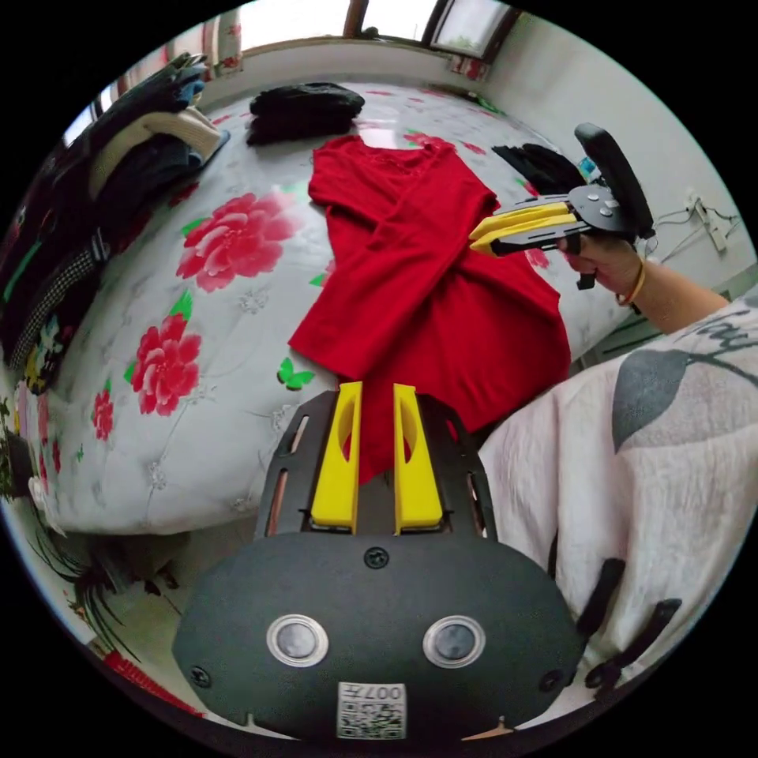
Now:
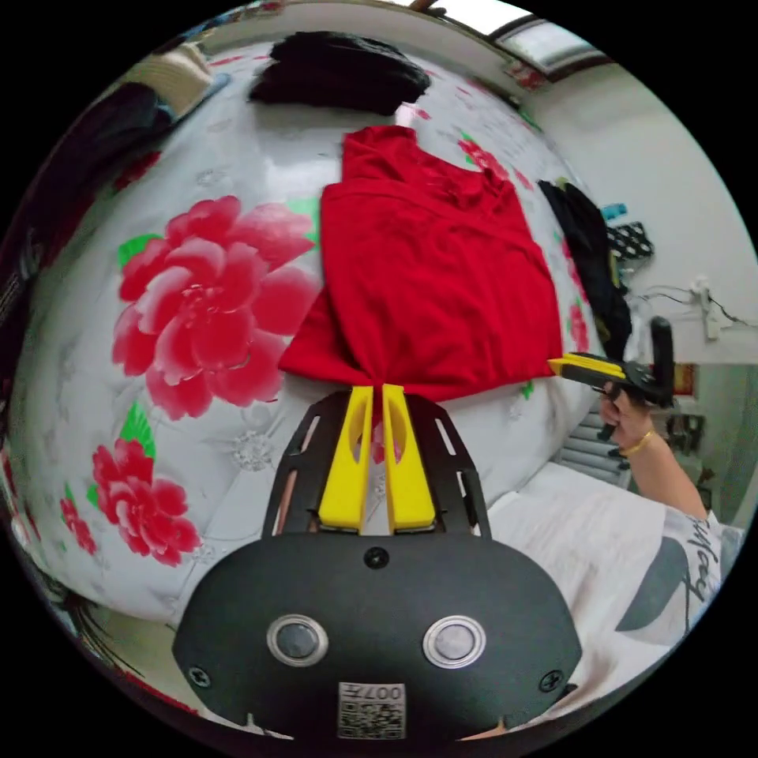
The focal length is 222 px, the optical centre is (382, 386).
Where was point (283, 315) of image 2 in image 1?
[280, 233]
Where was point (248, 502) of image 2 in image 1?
[241, 338]
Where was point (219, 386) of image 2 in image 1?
[239, 270]
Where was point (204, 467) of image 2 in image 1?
[219, 317]
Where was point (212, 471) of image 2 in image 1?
[223, 320]
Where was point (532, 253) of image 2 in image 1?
[476, 184]
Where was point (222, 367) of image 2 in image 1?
[243, 261]
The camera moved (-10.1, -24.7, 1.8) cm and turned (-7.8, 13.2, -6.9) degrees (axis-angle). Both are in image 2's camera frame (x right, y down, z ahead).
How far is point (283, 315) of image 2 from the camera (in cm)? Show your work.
Match in image 1: (280, 233)
Lens distortion: too large to triangulate
Depth ≈ 20.2 cm
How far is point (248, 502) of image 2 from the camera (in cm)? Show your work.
Match in image 1: (241, 338)
Lens distortion: too large to triangulate
Depth ≈ 18.8 cm
